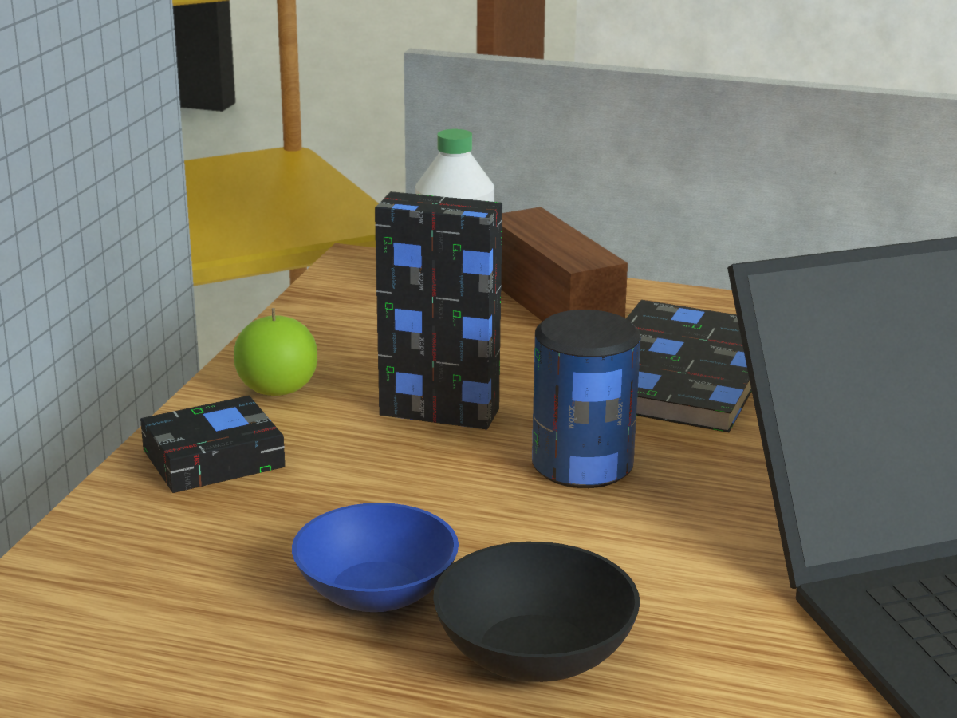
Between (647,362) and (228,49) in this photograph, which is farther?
(228,49)

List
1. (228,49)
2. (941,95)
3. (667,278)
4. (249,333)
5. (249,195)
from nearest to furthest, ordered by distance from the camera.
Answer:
(249,333)
(941,95)
(667,278)
(249,195)
(228,49)

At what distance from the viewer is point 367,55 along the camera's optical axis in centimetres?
476.0

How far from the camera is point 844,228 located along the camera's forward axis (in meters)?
1.670

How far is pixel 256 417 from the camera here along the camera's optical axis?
1176mm

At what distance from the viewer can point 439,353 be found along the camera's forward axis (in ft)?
3.947

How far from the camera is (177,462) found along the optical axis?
1.121 m

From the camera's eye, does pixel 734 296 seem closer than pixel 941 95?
Yes

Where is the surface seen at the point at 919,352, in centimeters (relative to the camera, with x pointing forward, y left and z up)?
(106.0, -29.1, 0.4)

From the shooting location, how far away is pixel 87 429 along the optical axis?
147.9 centimetres

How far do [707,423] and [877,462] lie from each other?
0.205 metres

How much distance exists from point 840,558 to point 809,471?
5.8 centimetres

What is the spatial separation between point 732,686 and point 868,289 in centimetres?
28.9

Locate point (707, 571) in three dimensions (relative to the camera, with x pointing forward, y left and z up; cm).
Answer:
(104.4, -14.9, -13.8)

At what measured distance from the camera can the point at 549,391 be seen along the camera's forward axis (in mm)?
1116

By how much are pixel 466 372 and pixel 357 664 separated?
0.312 meters

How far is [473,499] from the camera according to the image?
3.691 feet
